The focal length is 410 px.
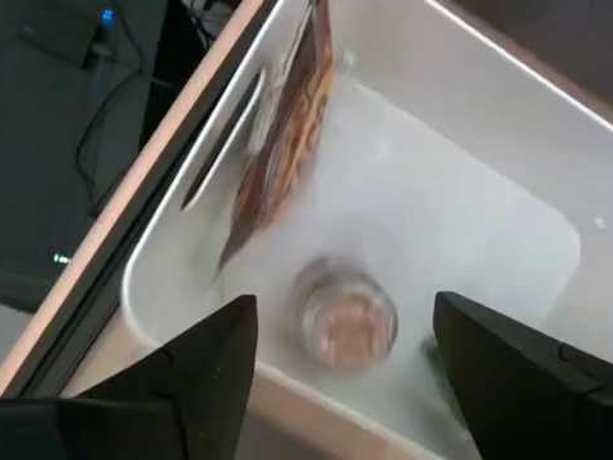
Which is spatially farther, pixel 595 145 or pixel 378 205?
pixel 378 205

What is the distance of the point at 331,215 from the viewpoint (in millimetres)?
203

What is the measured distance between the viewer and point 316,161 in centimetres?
19.9

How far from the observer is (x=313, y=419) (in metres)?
0.217

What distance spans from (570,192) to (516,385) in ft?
0.517

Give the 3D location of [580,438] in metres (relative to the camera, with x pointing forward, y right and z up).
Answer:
(0.057, 0.039, -0.029)

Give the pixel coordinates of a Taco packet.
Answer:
(276, 141)

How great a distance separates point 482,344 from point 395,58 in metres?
0.129

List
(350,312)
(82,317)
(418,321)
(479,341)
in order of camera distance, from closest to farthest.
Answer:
(479,341) < (350,312) < (82,317) < (418,321)

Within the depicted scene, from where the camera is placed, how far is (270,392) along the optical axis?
0.213m

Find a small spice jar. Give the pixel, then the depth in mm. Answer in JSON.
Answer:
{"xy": [342, 311], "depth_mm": 149}

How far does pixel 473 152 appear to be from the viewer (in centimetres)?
20.3

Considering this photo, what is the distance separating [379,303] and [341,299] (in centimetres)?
1.5

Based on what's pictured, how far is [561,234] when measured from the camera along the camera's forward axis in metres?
0.211

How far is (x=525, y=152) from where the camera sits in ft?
0.603

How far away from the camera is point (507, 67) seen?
5.41 inches

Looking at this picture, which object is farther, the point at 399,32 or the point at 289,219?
the point at 289,219

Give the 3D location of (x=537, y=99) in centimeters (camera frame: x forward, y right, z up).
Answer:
(14.4, 8.1, 4.6)
